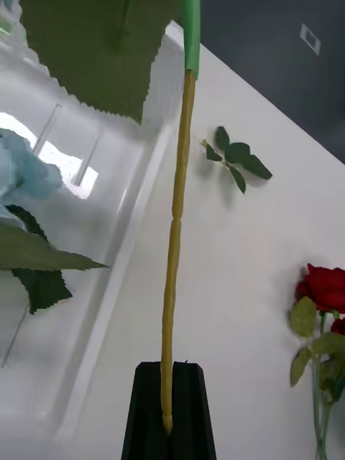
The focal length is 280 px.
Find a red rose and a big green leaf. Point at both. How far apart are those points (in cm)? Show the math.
Red rose: at (327, 290), depth ≈ 41.1 cm
Big green leaf: at (303, 317), depth ≈ 42.2 cm
Gap in the image plane ≈ 5.3 cm
Depth gap = 42.2 - 41.1 = 1.1 cm
Distance = sqrt(gap in the image plane^2 + depth gap^2) = sqrt(5.3^2 + 1.1^2) = 5.4 cm
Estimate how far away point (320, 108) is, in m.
2.09
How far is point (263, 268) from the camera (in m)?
0.42
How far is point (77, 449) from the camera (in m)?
0.26
